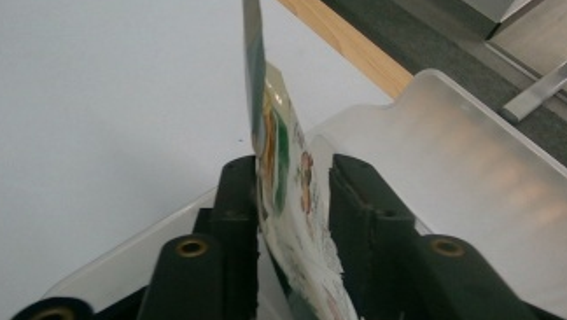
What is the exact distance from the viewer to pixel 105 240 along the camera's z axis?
219mm

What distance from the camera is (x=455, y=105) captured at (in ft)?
0.703

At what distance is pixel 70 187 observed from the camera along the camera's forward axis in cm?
23.3

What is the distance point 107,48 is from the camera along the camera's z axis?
0.992 ft

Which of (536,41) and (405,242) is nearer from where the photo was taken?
(405,242)

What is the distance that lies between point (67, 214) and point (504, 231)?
0.855 ft

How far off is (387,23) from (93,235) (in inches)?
57.21

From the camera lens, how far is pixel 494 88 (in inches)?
53.67

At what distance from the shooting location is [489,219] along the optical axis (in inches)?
9.11

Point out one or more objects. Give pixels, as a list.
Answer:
- flat printed packet (277, 161)

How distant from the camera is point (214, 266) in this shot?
65mm

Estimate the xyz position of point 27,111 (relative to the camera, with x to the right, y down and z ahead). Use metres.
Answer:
(-0.182, -0.035, 0.258)

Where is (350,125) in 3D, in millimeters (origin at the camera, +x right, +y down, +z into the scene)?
(45, -23, 259)

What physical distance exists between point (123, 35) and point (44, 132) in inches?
4.28

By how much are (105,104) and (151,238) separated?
0.128m

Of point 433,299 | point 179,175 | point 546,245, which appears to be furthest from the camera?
point 179,175

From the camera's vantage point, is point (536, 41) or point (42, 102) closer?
point (42, 102)

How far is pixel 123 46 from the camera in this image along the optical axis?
0.306 m
